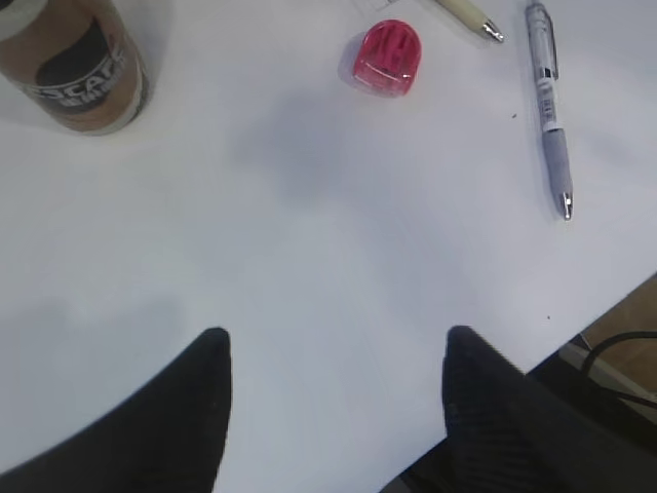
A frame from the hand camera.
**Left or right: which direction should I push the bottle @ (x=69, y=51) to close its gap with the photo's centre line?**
right

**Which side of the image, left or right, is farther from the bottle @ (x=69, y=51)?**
right

